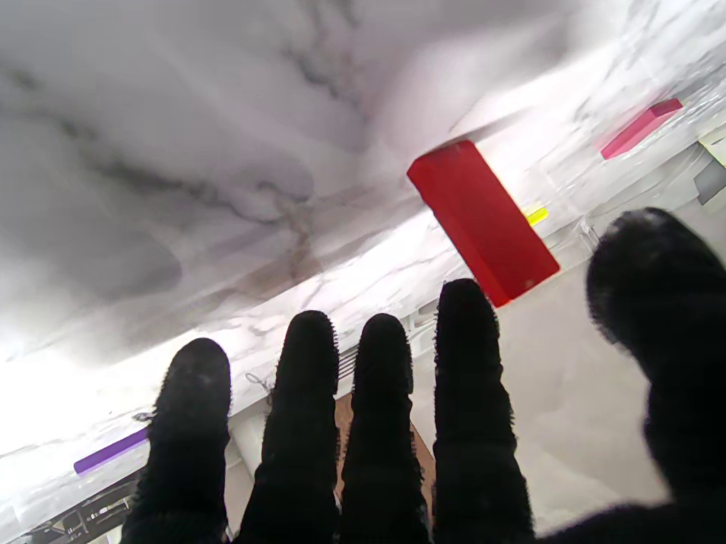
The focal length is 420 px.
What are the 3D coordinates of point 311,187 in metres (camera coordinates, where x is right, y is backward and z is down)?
(-0.011, -0.090, -0.018)

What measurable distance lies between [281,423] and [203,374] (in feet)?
0.080

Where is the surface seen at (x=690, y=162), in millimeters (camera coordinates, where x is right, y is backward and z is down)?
(768, -944, -257)

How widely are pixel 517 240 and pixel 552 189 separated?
0.710 feet

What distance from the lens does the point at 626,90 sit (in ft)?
0.510

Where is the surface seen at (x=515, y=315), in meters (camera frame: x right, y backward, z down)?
(0.296, -0.796, 0.085)

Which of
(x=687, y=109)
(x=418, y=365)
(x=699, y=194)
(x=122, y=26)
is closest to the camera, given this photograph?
(x=122, y=26)

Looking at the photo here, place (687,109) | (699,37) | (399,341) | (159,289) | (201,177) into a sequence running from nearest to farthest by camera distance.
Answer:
(201,177), (159,289), (399,341), (699,37), (687,109)

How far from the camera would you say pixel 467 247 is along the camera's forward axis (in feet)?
0.333

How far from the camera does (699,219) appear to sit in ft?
3.042

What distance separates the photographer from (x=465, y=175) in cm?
10.5

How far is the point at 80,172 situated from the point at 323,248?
3.25 inches

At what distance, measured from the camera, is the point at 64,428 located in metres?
0.162

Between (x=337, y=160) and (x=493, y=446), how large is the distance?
0.076 m

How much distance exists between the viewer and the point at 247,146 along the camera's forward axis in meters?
0.066

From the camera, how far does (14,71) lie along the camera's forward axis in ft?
0.126

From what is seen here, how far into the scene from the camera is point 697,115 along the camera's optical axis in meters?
0.352

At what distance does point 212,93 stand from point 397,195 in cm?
7.8

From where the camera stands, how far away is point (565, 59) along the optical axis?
0.101 m

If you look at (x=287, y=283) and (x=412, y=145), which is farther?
(x=287, y=283)

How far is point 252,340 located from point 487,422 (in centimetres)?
13.2

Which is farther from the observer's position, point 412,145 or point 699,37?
point 699,37
